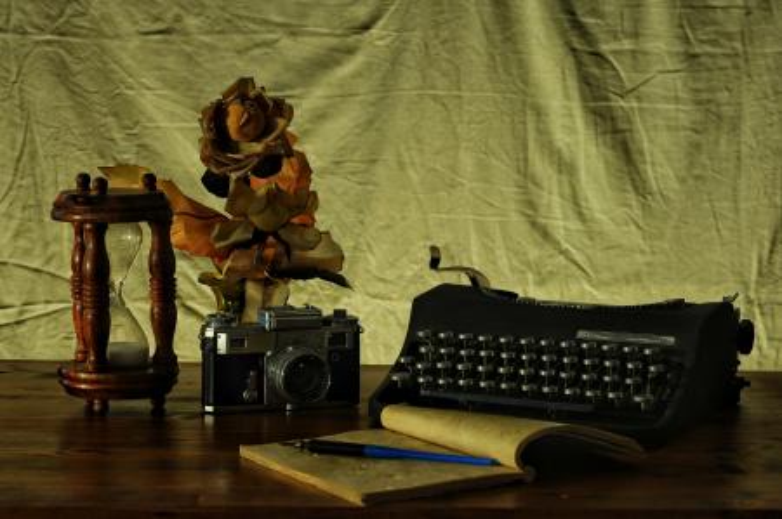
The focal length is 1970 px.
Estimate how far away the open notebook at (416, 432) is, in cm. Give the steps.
Edge pixels: (240, 447), (643, 457)
Real span across the view ≈ 28.9 cm
Span in the image = √((643 - 240)² + (457 - 447)²) = 403 px
Distance from the camera = focal length × real span / span in the image = 1970 × 28.9 / 403 = 141.3 cm
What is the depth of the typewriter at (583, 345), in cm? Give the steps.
Edge pixels: (406, 328), (746, 384)
Real span across the view ≈ 27.5 cm
Span in the image = √((746 - 406)² + (384 - 328)²) = 345 px
Distance from the camera = focal length × real span / span in the image = 1970 × 27.5 / 345 = 157.0 cm
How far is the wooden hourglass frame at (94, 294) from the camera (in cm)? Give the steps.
Edge pixels: (87, 173), (99, 414)
Real span across the view ≈ 19.6 cm
Span in the image = √((99 - 87)² + (414 - 173)²) = 241 px
Distance from the camera = focal length × real span / span in the image = 1970 × 19.6 / 241 = 160.2 cm
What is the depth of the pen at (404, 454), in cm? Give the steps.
Edge pixels: (282, 443), (498, 462)
Real span across the view ≈ 15.7 cm
Span in the image = √((498 - 282)² + (462 - 443)²) = 217 px
Distance from the camera = focal length × real span / span in the image = 1970 × 15.7 / 217 = 142.5 cm
